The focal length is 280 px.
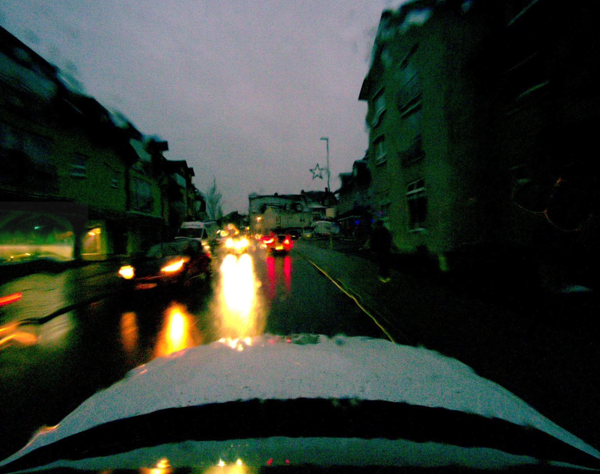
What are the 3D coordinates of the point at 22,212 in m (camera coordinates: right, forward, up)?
(-10.75, 10.54, 0.93)

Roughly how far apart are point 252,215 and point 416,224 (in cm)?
6189

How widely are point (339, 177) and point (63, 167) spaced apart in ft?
105

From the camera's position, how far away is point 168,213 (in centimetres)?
2709

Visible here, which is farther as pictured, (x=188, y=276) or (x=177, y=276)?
(x=188, y=276)

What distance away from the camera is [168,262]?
24.3ft

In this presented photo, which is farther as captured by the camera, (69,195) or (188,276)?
(69,195)

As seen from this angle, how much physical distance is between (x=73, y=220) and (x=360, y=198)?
2657 centimetres

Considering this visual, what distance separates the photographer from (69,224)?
42.8ft

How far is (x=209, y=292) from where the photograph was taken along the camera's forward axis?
725 centimetres

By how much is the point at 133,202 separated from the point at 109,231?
93.4 inches

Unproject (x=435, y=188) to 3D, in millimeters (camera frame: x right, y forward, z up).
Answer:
(5734, 11657, 2006)

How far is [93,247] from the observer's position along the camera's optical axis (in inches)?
694

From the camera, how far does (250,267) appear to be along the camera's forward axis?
12.4 m

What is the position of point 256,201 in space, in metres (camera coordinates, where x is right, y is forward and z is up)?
(-11.88, 75.37, 9.67)

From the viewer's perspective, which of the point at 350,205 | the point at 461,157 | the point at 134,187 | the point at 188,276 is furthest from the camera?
the point at 350,205

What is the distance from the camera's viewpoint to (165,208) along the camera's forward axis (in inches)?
1041

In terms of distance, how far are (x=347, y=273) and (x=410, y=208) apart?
6.56m

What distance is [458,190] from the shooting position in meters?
10.7

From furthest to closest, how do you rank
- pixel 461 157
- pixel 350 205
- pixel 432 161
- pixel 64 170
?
1. pixel 350 205
2. pixel 64 170
3. pixel 432 161
4. pixel 461 157

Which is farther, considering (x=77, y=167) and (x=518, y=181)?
(x=77, y=167)

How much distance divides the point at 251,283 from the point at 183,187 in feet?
82.8

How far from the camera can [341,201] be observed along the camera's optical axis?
3989cm
